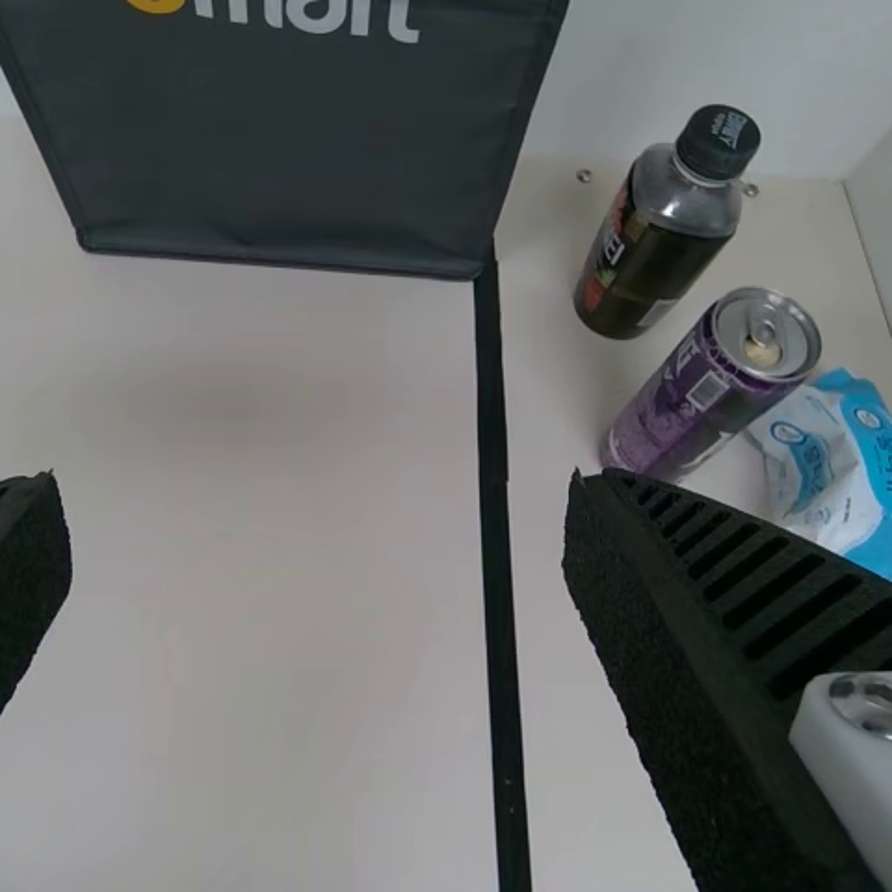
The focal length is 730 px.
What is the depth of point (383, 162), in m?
0.45
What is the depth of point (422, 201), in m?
0.48
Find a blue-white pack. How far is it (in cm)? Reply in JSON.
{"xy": [850, 472], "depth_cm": 42.2}
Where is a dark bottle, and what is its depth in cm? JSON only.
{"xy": [662, 233], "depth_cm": 43.0}
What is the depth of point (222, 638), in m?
0.42
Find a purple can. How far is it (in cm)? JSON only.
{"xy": [705, 387], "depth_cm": 36.7}
